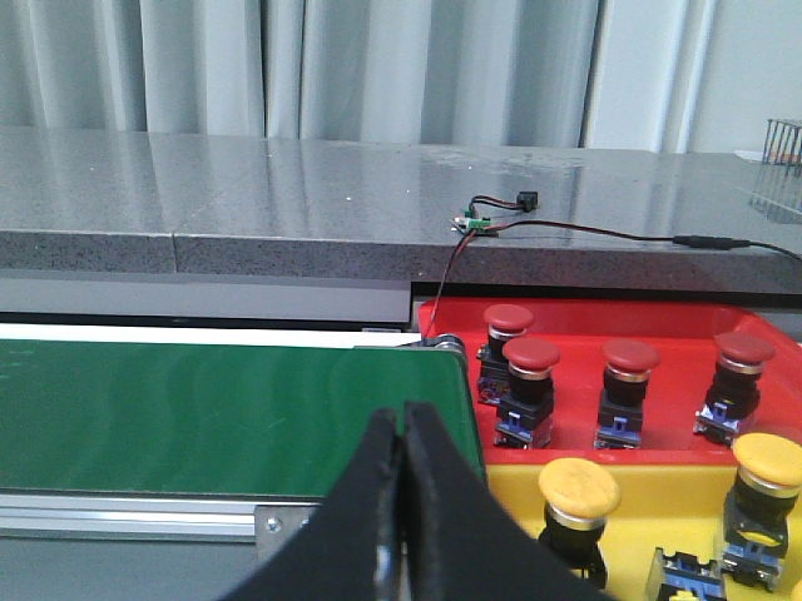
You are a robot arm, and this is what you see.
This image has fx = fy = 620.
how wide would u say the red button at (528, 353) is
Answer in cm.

~3.6 cm.

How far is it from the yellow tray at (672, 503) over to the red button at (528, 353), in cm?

~12.3 cm.

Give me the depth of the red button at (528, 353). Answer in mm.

~409 mm.

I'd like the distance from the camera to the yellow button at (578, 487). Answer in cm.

~29.0 cm.

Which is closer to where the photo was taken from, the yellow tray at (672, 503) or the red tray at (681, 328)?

The yellow tray.

